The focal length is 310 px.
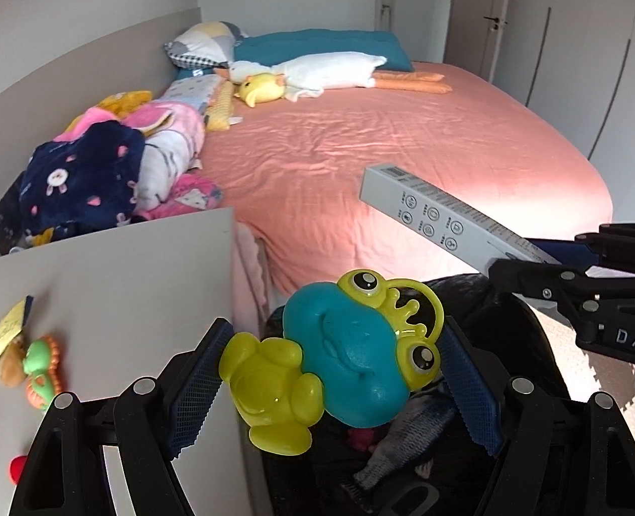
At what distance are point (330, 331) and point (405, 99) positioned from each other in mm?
1384

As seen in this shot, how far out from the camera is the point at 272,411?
8.7 centimetres

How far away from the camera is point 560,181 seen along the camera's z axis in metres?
0.831

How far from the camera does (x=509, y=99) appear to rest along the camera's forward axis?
1.321m

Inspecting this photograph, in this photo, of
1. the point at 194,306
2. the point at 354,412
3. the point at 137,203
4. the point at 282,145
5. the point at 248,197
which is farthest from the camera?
the point at 282,145

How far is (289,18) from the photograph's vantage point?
2004 millimetres

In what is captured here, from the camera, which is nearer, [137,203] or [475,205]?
[137,203]

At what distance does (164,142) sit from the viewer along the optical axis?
625mm

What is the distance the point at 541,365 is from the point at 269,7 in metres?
2.791

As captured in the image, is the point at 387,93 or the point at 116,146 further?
the point at 387,93

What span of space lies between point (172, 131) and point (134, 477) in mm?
792

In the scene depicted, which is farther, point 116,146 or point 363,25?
point 363,25

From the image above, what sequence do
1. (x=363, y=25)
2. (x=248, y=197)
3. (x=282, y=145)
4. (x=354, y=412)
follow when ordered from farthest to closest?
1. (x=363, y=25)
2. (x=282, y=145)
3. (x=248, y=197)
4. (x=354, y=412)

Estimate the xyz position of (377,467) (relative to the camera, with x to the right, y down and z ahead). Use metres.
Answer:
(0.079, 0.291, 0.351)

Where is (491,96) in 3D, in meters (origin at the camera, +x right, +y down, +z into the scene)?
(0.933, -0.880, 1.320)

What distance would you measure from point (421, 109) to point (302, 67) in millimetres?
567

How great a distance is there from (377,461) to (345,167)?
737mm

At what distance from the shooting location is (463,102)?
1222mm

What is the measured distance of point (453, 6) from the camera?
2218 millimetres

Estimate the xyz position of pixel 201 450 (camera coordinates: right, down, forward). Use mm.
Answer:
(-78, 126, 165)

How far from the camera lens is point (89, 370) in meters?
0.194

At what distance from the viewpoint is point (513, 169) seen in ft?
2.836

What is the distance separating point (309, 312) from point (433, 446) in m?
0.383
